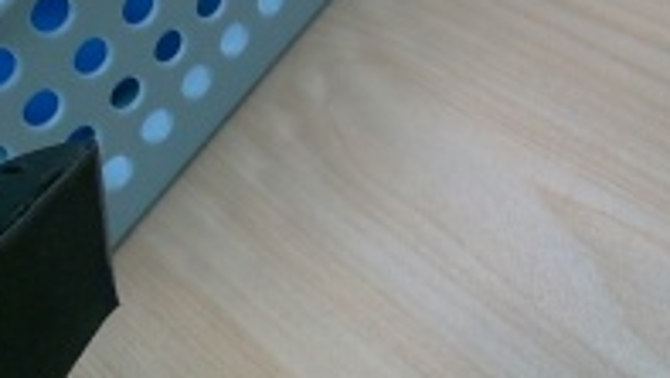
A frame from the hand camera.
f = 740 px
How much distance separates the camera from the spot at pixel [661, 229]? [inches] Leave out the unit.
6.5
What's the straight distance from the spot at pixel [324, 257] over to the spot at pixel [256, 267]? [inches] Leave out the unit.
0.7
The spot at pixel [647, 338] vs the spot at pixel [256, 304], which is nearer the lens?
spot at pixel [647, 338]
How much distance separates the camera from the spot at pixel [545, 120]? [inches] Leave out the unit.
7.3
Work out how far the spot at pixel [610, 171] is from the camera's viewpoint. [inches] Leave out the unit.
6.9
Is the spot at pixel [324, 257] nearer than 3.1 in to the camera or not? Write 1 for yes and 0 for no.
0
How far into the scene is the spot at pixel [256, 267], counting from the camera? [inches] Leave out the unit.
7.4
